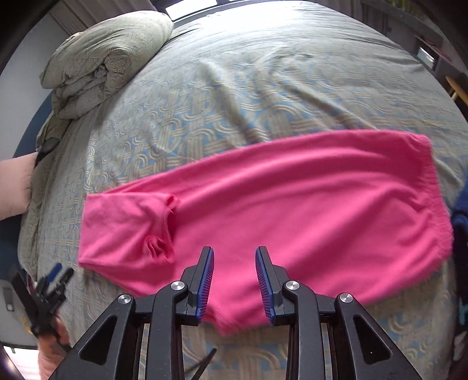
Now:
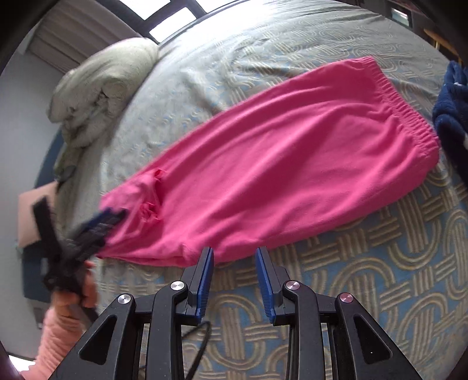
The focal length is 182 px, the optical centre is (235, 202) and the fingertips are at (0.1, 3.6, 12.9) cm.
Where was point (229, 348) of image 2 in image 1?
out of view
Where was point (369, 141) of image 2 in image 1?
[405, 230]
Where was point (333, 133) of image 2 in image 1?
[381, 215]
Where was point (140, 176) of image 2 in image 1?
[144, 194]
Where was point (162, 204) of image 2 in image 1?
[174, 241]
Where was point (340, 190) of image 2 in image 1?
[372, 275]
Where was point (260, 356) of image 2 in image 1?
out of view
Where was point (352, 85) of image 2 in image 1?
[404, 163]
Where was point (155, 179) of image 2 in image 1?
[168, 210]
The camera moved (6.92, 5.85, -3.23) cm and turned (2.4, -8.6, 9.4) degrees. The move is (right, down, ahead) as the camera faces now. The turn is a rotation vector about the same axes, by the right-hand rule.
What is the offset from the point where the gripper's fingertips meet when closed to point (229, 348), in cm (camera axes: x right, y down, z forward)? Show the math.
Same point in image 1: out of view, so can't triangulate
Depth by eye ≈ 14.1 cm
Right of the camera ≈ -0.6 cm
Down from the camera ≈ 14.9 cm
From the fingertips = (right, down, depth) − fingertips = (-0.6, 14.9, 14.1) − (0.1, 3.6, 12.9) = (-0.7, 11.3, 1.2) cm
Between the fingers? no
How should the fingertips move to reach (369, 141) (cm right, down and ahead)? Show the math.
Same point in image 1: (405, 230)
Lens distortion: too large to triangulate
Depth by eye ≈ 12.6 cm
Right of the camera ≈ 12.3 cm
Down from the camera ≈ -5.7 cm
From the fingertips = (right, down, depth) − fingertips = (12.3, -5.7, 12.6) − (0.1, 3.6, 12.9) = (12.2, -9.3, -0.3) cm
Between the fingers? no
